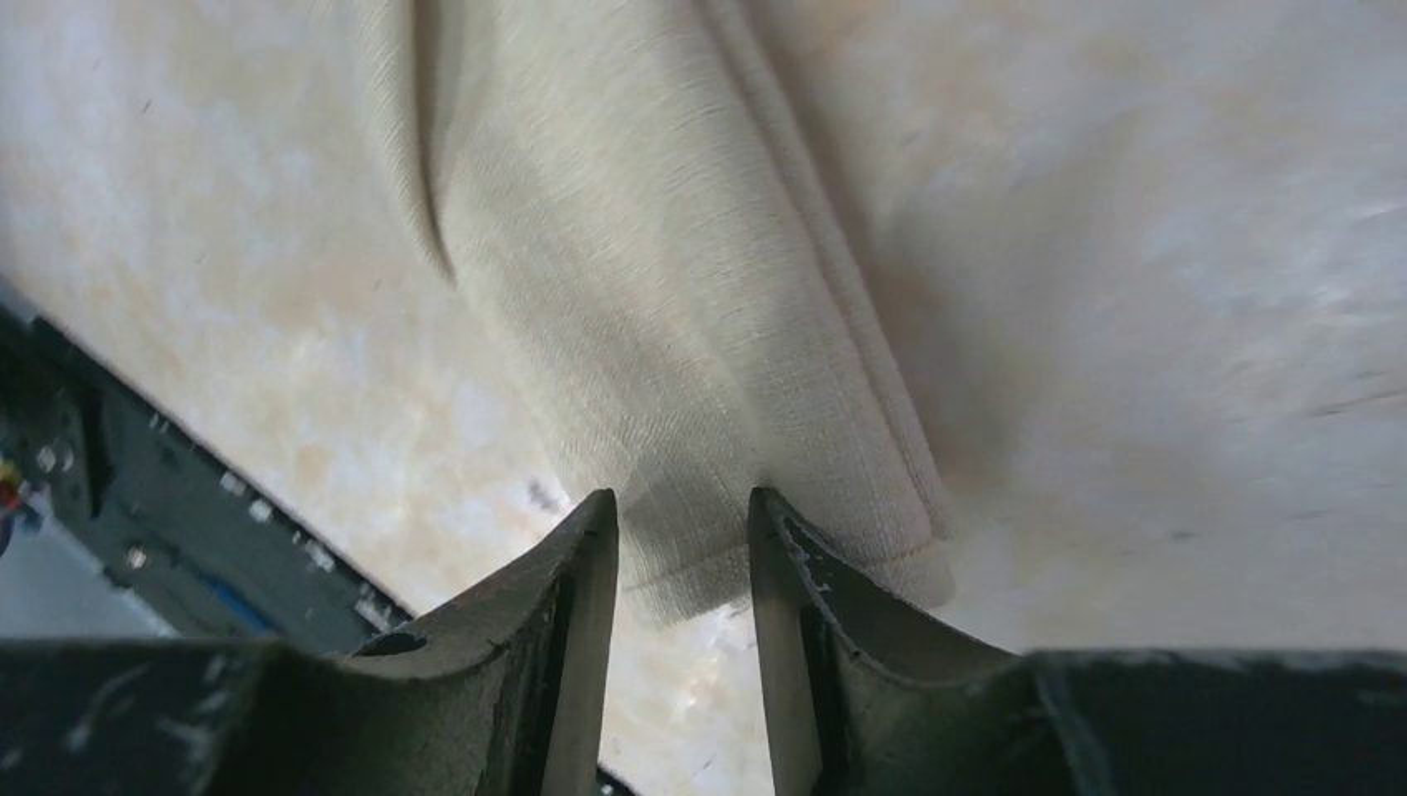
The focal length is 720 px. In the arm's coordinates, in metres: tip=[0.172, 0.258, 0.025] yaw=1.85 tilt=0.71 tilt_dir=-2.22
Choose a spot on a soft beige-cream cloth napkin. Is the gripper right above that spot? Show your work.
Soft beige-cream cloth napkin: pixel (593, 156)
Where the gripper would land: (702, 487)
Offset right in the picture ≈ -0.027 m
Offset up in the picture ≈ 0.068 m
Picture right, in the arm's axes = (cos(yaw), sin(yaw)) = (cos(1.85), sin(1.85)) = (-0.276, 0.961)
Picture up, in the arm's axes = (-sin(yaw), cos(yaw)) = (-0.961, -0.276)
Move = offset right × picture right + offset up × picture up = -0.027 × (-0.276, 0.961) + 0.068 × (-0.961, -0.276) = (-0.058, -0.045) m
New position = tip + move = (0.172, 0.258) + (-0.058, -0.045) = (0.114, 0.213) m
Distance to move = √((-0.058)² + (-0.045)²) = 0.073 m
Lined up (within 0.02 m)? 0.073 ≥ 0.02, so no
